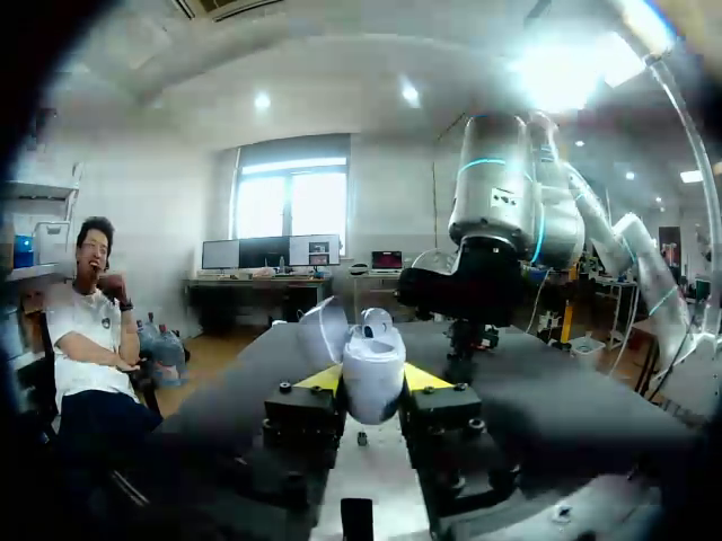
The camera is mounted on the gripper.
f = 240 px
Distance of the case at pixel column 373, row 367 from the lens?
=> 0.3 feet
Guess how far pixel column 415, row 158 is from the lens.
=> 9.0 feet
Measure pixel column 415, row 158 to the case at pixel column 373, row 367, straight line.
=> 10.2 feet
how far away is pixel column 174, row 249 from the camera in this shot
=> 6.3 feet
